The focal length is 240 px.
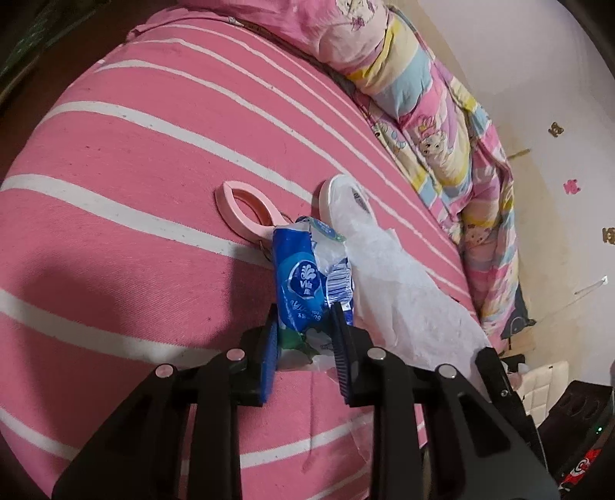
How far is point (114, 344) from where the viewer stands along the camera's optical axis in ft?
0.252

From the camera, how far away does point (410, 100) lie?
0.358m

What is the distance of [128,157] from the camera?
102mm

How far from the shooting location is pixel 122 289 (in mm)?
87

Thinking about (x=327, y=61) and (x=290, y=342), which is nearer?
(x=290, y=342)

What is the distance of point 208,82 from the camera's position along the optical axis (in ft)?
0.509

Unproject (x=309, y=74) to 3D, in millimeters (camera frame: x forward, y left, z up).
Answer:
(302, -7, 281)

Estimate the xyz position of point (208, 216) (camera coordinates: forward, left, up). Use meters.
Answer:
(0.133, 0.058, 0.021)

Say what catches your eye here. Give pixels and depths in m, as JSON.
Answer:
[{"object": "pink striped bedsheet", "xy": [127, 162], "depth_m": 0.101}]

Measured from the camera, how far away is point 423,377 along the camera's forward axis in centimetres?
6.8

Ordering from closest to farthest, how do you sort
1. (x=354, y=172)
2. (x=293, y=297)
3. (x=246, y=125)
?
(x=293, y=297), (x=246, y=125), (x=354, y=172)

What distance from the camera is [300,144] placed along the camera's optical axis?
218 millimetres

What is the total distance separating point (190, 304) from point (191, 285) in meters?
0.010

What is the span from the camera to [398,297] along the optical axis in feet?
0.476

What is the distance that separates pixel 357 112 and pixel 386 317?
15.59 inches

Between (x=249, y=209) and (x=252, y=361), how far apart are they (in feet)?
0.343

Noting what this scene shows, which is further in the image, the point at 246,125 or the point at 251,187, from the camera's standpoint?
the point at 246,125

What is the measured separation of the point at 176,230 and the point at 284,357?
8.8cm
